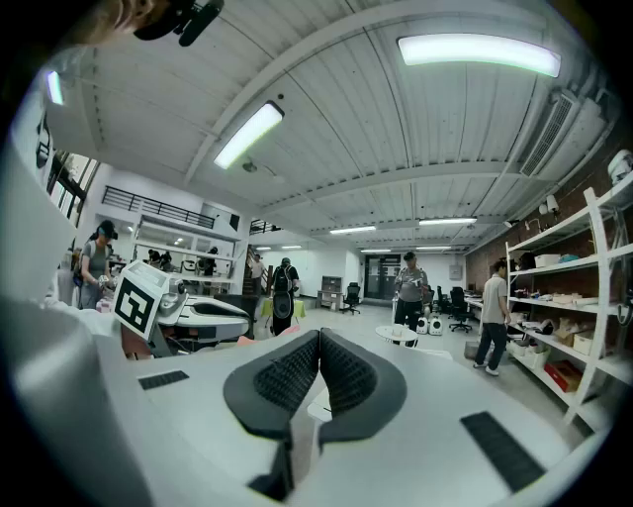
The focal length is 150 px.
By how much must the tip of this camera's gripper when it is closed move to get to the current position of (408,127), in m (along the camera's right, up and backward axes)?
(1.066, 1.589, -1.189)

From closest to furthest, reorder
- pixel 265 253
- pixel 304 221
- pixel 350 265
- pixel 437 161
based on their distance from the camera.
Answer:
pixel 437 161 → pixel 304 221 → pixel 350 265 → pixel 265 253

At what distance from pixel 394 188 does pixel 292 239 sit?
4191 mm

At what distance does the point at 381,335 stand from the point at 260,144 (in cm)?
303.2

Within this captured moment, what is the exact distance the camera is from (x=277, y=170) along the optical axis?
2445 mm

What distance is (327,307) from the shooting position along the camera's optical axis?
604.2 centimetres

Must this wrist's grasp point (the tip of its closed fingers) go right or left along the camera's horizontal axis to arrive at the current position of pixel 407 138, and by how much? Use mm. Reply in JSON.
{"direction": "right", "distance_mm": 1122}

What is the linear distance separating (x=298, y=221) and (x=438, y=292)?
6.475m

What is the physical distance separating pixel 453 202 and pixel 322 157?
9.750ft

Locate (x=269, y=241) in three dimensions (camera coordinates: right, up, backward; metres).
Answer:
(-2.202, 0.636, -6.275)

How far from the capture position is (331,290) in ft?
19.202

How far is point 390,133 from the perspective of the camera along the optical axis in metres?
1.458

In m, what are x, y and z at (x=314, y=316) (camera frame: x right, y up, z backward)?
(-0.206, -2.014, -4.758)

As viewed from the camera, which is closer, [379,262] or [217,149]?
[217,149]

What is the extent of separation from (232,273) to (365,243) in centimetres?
501.1

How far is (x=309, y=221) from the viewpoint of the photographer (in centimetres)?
480.3

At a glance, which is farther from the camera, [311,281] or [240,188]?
[311,281]

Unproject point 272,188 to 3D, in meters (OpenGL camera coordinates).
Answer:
(-1.046, 1.471, -3.029)

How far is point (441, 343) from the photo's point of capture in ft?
8.213

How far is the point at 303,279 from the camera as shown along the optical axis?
632.7cm

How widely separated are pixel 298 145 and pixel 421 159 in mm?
1840

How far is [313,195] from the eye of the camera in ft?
9.775

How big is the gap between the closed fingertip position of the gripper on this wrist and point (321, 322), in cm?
452.1

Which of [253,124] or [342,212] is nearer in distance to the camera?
[253,124]

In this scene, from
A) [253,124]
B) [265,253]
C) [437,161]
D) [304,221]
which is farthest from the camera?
[265,253]

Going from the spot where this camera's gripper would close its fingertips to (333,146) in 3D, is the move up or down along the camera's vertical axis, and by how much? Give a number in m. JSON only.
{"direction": "up", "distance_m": 1.598}

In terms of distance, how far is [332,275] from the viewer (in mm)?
5861
